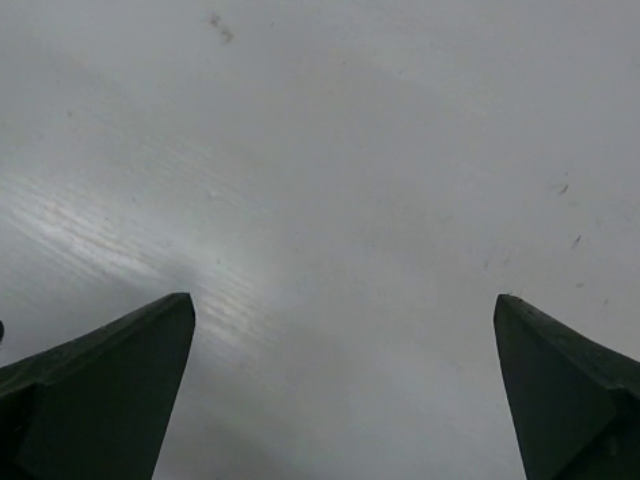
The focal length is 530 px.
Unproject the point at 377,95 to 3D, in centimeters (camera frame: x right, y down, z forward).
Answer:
(4.0, -9.9, 36.3)

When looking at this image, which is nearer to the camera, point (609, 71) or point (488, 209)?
point (488, 209)

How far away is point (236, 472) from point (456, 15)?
1.109ft

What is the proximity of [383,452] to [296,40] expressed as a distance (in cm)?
27.6

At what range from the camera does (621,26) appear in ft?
1.247

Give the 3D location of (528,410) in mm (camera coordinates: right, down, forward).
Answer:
(47, 39, 117)

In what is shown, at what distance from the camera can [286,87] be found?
1.192ft

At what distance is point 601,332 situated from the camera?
1.072ft

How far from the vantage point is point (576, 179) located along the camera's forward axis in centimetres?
35.1

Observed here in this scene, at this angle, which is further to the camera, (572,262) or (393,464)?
(572,262)

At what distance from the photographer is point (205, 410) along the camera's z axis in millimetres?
314

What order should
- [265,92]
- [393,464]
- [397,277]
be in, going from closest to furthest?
[393,464] < [397,277] < [265,92]

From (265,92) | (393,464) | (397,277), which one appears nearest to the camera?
(393,464)

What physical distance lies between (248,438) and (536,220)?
22.7cm

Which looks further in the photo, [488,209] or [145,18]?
[145,18]

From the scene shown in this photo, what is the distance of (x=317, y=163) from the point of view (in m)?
0.351

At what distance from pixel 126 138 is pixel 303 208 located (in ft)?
0.402

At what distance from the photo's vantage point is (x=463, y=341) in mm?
325

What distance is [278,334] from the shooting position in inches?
12.78

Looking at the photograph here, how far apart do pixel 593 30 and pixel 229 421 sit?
37.1cm

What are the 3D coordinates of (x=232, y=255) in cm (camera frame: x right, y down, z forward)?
(-5.4, 1.0, 33.6)

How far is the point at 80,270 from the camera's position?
33.2 cm
